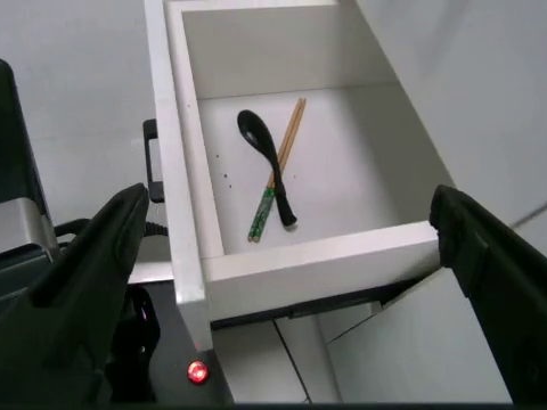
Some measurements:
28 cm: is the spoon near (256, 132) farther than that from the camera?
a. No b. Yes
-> b. Yes
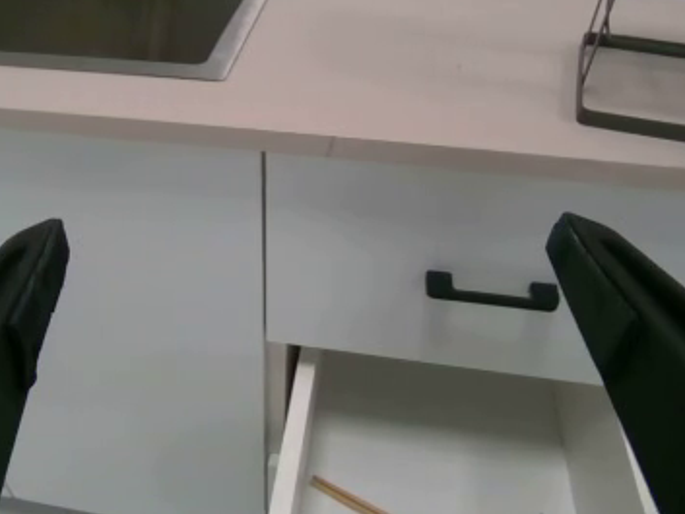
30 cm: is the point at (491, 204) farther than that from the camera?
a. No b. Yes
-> b. Yes
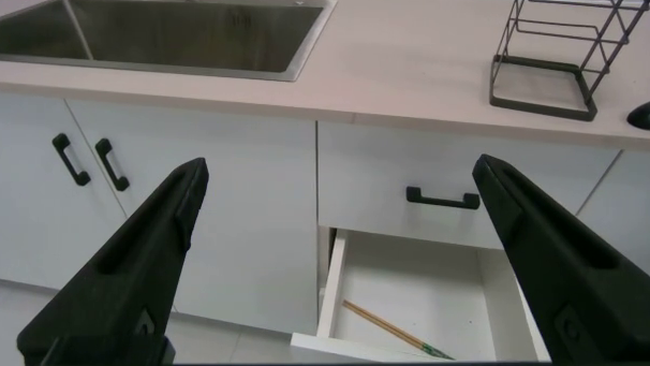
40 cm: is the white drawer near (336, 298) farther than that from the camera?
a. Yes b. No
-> a. Yes
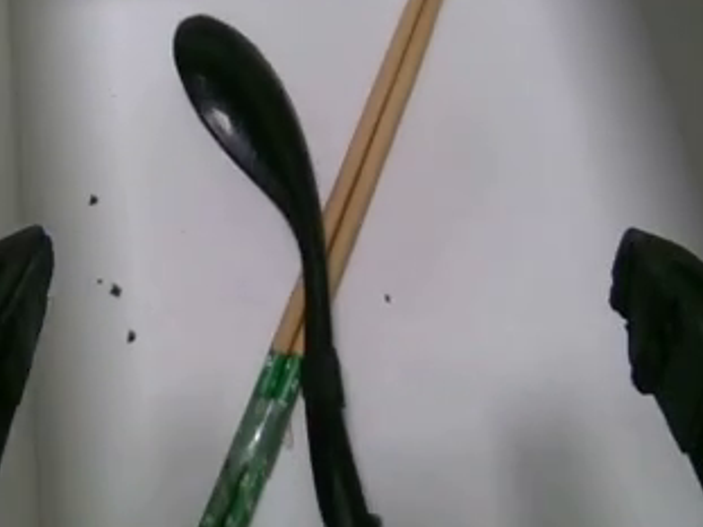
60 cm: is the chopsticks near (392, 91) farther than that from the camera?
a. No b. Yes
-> a. No
